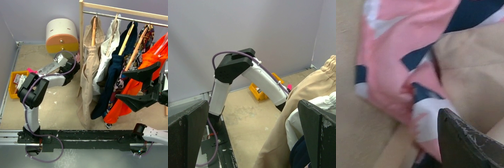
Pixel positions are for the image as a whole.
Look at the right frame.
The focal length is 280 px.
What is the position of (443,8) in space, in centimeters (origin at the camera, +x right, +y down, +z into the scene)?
(1.5, -4.9, 18.2)

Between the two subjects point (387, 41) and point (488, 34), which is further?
point (488, 34)

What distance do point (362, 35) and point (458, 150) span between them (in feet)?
0.369

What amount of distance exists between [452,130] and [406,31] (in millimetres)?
83

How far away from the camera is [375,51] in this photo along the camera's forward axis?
0.584 ft

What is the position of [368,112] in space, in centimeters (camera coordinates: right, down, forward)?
(-3.8, 2.0, 20.3)

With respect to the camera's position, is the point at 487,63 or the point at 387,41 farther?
the point at 487,63

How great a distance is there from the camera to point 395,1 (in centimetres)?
18.6

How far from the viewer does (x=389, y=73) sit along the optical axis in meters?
0.175

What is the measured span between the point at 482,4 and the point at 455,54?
4.2cm

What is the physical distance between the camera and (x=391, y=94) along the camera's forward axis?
0.587 ft

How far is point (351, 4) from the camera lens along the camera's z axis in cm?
19.2

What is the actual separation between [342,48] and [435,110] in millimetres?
75

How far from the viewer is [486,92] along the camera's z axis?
8.19 inches

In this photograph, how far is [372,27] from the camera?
0.186m

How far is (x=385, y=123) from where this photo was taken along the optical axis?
0.214m

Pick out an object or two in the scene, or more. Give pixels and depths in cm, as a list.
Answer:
- shorts (420, 20): 18.0 cm
